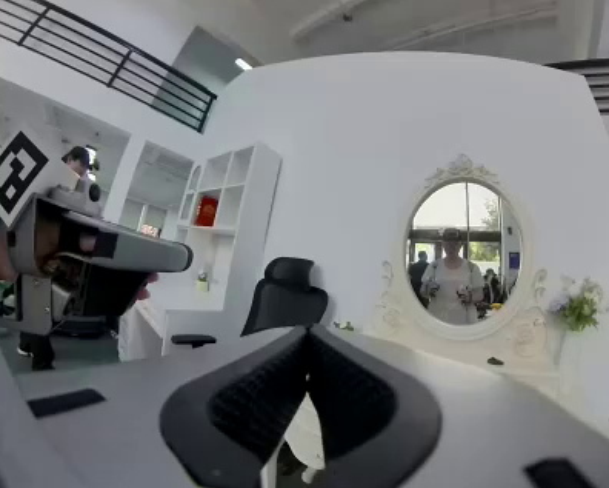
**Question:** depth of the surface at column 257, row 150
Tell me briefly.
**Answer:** Maybe 1.54 metres.

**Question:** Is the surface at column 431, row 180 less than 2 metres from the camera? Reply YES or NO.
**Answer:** YES

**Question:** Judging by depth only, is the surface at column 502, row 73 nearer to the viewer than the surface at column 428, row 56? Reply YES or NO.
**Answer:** YES

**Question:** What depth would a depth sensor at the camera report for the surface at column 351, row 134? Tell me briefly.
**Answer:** 1.28 metres or so.

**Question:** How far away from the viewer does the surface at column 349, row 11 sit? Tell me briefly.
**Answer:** 3.22 metres or so.

